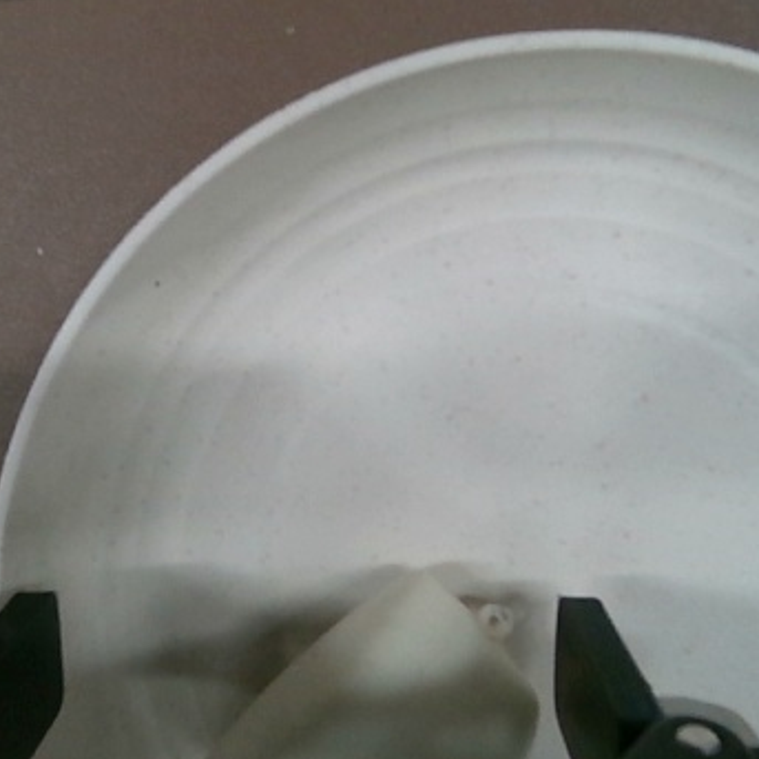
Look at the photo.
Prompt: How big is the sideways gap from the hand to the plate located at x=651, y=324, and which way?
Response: Right: 6.6 cm.

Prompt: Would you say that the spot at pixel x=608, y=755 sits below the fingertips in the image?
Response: Yes.

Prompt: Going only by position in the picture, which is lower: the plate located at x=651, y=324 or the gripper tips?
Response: The gripper tips.

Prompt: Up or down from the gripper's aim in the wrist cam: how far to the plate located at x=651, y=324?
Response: Up: 6.2 cm.

